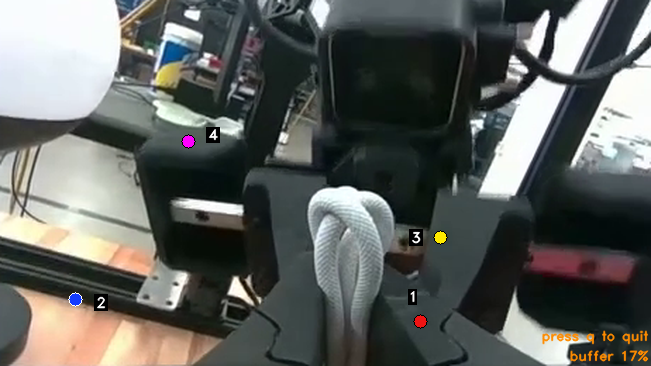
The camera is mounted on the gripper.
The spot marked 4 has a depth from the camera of 17.4 centimeters.
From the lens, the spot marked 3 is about 13.8 centimeters away.
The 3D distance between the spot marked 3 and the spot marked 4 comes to 10.0 centimeters.
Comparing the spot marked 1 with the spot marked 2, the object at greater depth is the spot marked 2.
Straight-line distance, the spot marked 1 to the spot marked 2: 57.9 centimeters.
